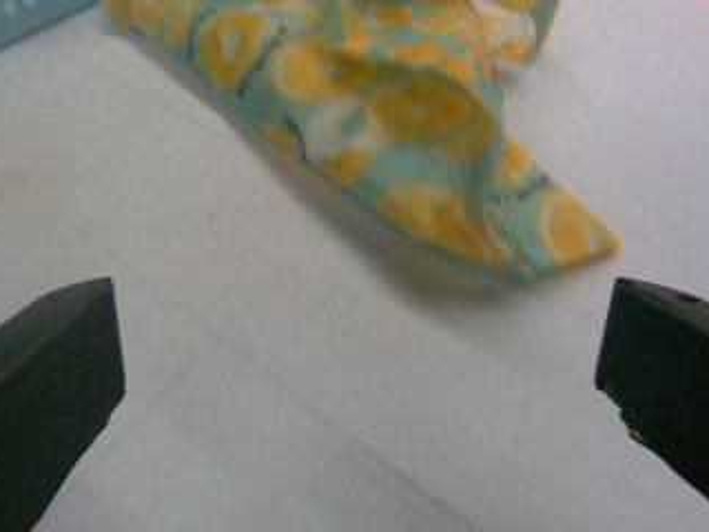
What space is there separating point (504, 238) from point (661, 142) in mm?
130

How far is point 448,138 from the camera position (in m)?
0.194

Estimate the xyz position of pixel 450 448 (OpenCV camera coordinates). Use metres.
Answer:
(0.031, 0.060, 0.161)

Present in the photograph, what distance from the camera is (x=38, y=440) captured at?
0.062 metres

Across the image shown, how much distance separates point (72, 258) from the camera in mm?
207

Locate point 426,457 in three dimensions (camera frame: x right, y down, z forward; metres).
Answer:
(0.023, 0.063, 0.159)

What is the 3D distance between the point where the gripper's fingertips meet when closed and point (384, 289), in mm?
87

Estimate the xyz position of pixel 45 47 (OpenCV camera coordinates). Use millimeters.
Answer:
(-219, -155, 321)

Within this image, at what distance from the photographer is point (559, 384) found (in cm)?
17.6

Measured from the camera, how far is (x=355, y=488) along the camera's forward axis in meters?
0.153

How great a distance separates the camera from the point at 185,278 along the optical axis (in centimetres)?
20.1

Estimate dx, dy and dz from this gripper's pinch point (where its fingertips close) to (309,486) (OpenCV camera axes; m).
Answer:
(-0.014, 0.064, 0.040)

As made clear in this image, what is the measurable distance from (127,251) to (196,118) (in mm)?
99

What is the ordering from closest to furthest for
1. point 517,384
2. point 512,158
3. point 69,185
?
point 517,384 → point 512,158 → point 69,185

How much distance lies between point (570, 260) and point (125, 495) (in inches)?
7.25

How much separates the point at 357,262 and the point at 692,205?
0.157 m

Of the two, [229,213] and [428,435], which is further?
[229,213]

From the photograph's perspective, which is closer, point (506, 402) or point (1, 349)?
point (1, 349)

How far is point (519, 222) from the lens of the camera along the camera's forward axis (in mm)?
199

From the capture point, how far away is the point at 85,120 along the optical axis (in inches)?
10.56

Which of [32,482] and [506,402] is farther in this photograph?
[506,402]

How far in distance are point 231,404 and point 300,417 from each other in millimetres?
25

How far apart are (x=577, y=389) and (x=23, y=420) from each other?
0.170 metres

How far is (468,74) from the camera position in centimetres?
19.2

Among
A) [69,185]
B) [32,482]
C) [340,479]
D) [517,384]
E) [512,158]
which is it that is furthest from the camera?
[69,185]

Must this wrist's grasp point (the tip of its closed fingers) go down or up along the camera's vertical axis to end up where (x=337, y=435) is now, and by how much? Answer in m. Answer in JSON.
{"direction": "down", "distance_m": 0.051}

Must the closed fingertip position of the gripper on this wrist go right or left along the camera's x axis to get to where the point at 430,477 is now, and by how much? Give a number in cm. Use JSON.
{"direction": "right", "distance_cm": 2.5}
